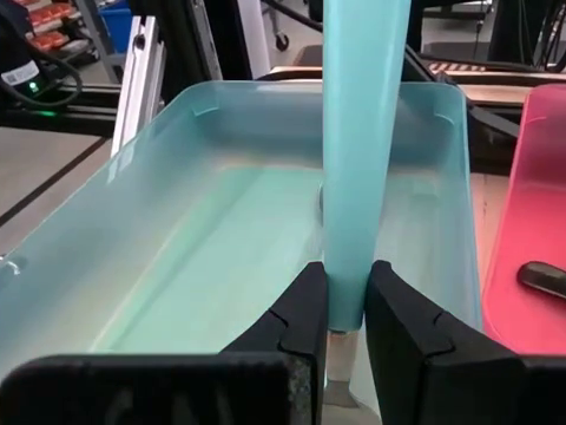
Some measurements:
Operator: What's the camera depth reading for point column 284, row 246? [inches] Format: JSON
Robot: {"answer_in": 9.2}
Operator: Check the photo: how much farther is point column 31, row 338 than point column 300, row 339? [inches] Format: JSON
Robot: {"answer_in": 4.9}
Operator: Depth estimate for point column 289, row 331, please. [inches] Format: JSON
Robot: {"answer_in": 2.6}
Operator: Checking: how far is point column 186, row 72 from my camera right now? [inches] Format: JSON
Robot: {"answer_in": 11.6}
